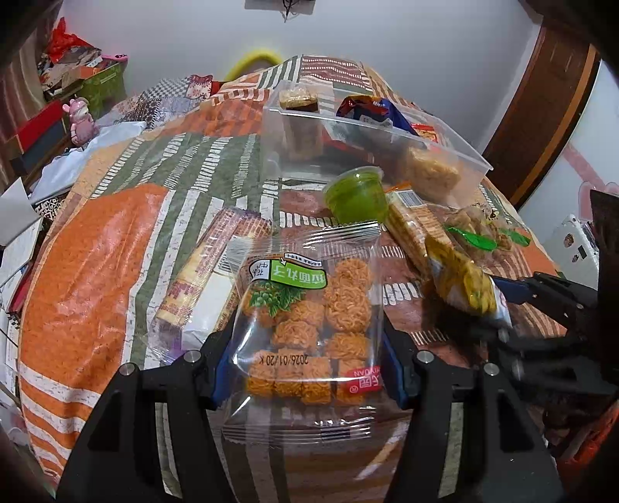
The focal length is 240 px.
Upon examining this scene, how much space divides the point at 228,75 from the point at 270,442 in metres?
1.731

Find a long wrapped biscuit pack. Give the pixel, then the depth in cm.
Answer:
(209, 278), 12.8 cm

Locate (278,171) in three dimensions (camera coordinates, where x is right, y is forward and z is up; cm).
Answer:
(-3.1, 22.1, 7.6)

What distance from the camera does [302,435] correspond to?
2.99 inches

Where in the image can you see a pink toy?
(81, 120)

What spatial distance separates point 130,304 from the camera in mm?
124

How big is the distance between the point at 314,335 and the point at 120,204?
0.669ft

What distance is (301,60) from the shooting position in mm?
541

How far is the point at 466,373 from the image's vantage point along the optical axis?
0.211ft

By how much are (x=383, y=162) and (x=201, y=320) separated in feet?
0.673

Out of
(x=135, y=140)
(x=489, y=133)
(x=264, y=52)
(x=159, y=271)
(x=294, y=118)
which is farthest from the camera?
(x=489, y=133)

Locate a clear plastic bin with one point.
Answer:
(371, 143)

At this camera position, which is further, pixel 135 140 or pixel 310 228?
pixel 135 140

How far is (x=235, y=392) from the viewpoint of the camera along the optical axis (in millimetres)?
79

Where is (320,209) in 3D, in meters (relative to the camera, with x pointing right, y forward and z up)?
(0.009, 0.203, 0.034)

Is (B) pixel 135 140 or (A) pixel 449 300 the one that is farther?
(B) pixel 135 140

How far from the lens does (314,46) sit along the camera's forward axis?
1106 mm

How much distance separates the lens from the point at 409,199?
19.7 cm

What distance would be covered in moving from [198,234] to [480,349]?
230 millimetres

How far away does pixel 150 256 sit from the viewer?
149mm
